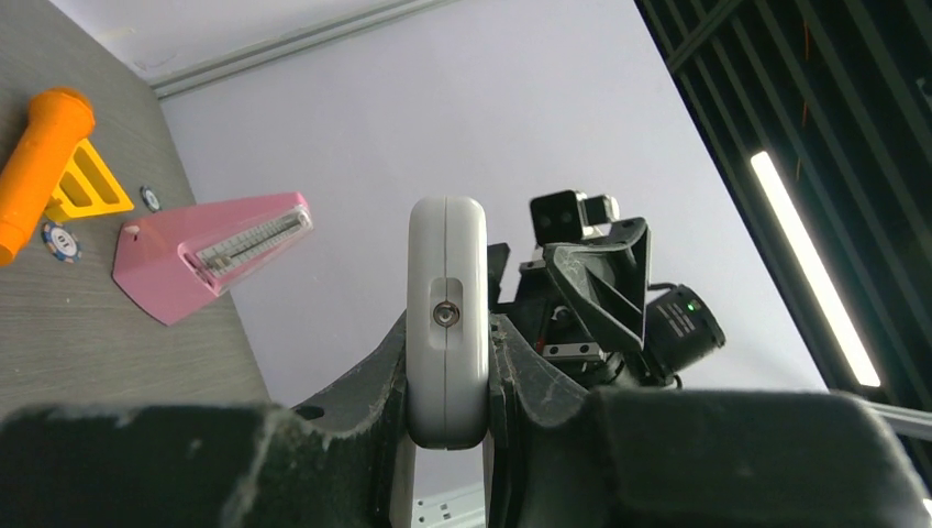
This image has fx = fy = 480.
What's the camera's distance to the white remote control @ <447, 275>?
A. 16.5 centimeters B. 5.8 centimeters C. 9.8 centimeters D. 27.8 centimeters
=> C
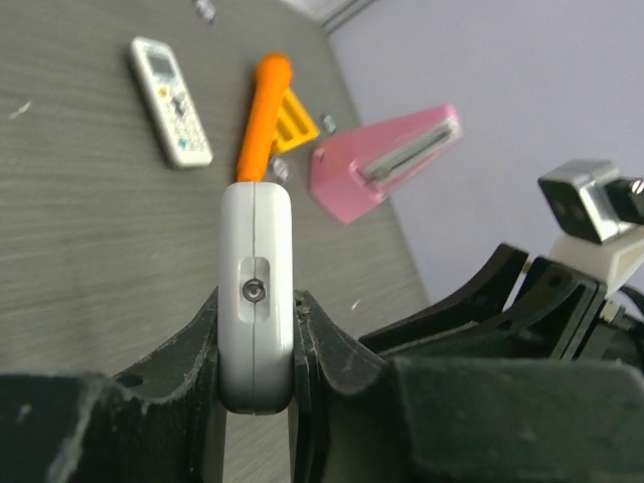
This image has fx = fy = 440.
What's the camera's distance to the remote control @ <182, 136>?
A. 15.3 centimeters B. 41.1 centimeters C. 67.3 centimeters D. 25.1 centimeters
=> B
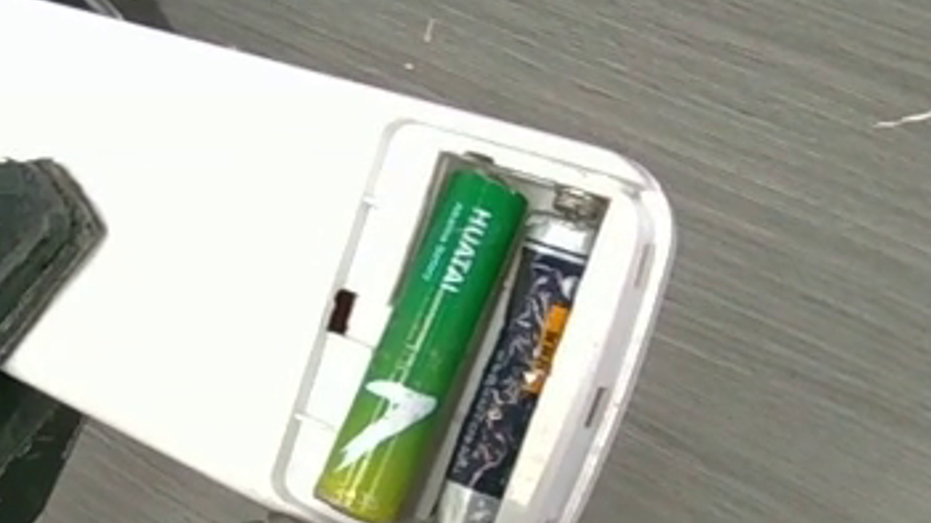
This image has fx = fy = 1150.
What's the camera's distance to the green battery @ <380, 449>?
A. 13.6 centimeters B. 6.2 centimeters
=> A
